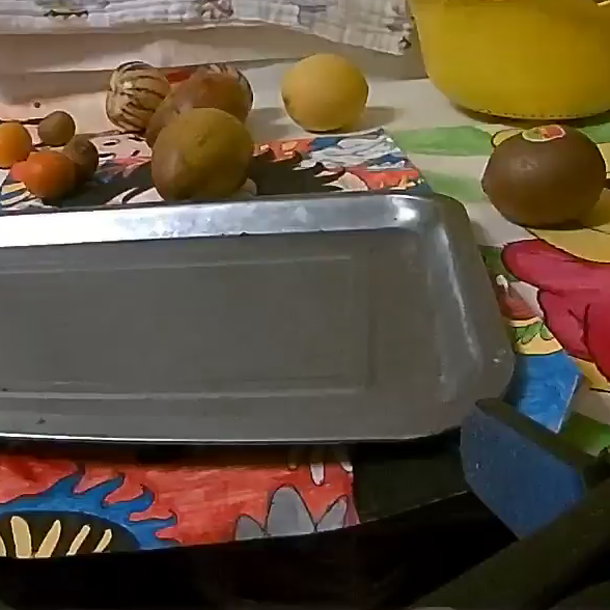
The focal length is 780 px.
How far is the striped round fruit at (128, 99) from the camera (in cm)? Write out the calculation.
Real size: about 5.4 cm
Edges: (113, 125), (151, 65)
Size in pixels = sqrt((151 - 113)^2 + (125 - 65)^2) = 71 px
Depth = focal length * real size / size in pixels = 780 * 5.4 / 71 = 59.3 cm
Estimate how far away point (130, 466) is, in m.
0.23
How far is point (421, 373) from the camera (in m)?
0.26
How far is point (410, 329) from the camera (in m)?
0.28
